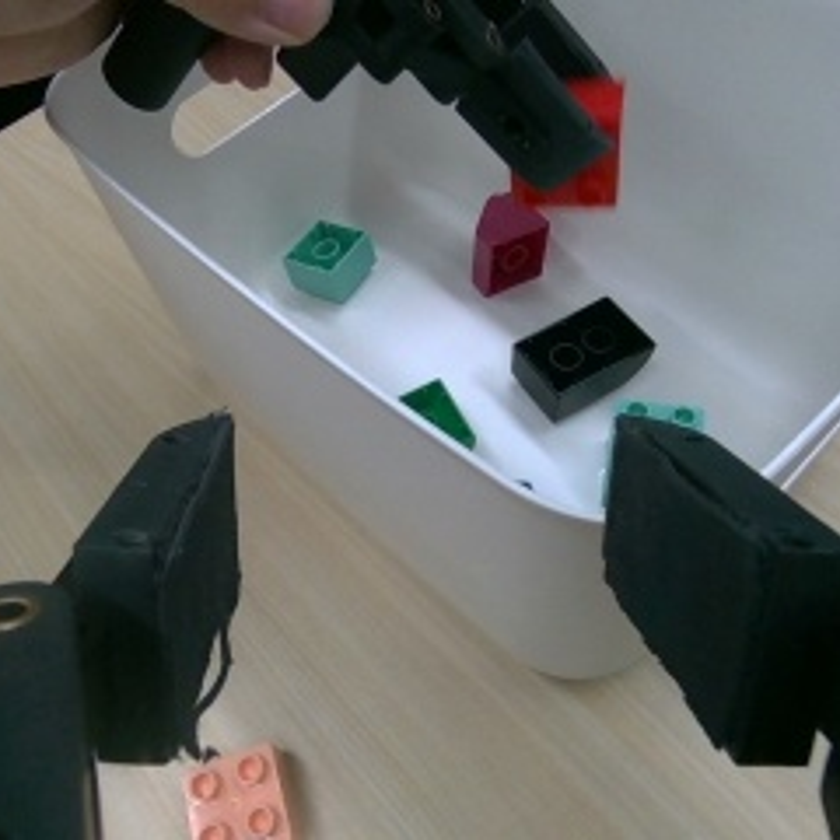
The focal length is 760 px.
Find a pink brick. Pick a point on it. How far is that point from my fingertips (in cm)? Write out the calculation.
Where the fingertips would meet: at (416, 464), depth ≈ 11.2 cm
Pink brick: at (239, 792), depth ≈ 24.6 cm
Ahead = object depth - fingertip depth = 24.6 - 11.2 = 13.4 cm
Right of the fingertips ≈ -4.7 cm
Down from the fingertips ≈ 11.5 cm
Total distance = sqrt(ahead^2 + right^2 + down^2) = sqrt(13.4^2 + (-4.7)^2 + 11.5^2) = 18.3 cm
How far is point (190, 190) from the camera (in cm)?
32.7
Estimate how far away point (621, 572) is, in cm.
9.8
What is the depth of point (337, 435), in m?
0.222
